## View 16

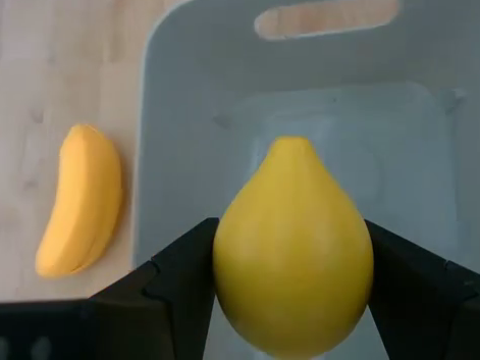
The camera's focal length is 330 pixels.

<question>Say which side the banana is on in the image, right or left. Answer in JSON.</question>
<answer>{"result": "left"}</answer>
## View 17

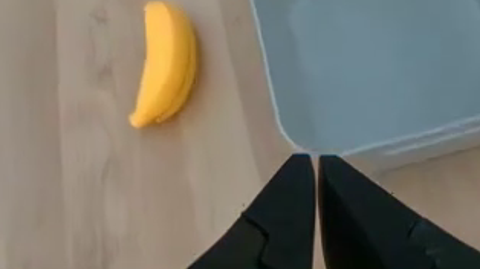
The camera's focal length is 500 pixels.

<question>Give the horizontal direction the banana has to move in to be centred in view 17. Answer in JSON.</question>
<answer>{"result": "right"}</answer>
